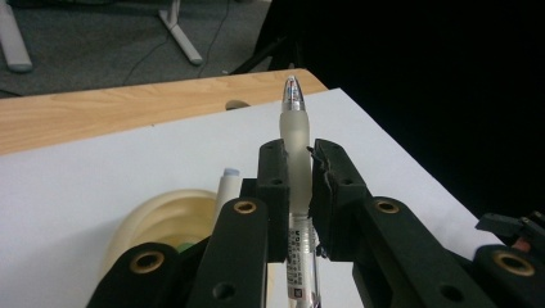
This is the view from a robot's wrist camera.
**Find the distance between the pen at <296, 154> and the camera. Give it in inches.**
4.2 in.

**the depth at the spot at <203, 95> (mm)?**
441 mm.

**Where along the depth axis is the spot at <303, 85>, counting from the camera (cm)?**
57.7 cm.

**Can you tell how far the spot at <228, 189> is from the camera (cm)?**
17.6 cm.

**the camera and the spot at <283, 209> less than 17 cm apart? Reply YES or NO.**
YES.

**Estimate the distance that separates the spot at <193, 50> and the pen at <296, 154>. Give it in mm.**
1586 mm.

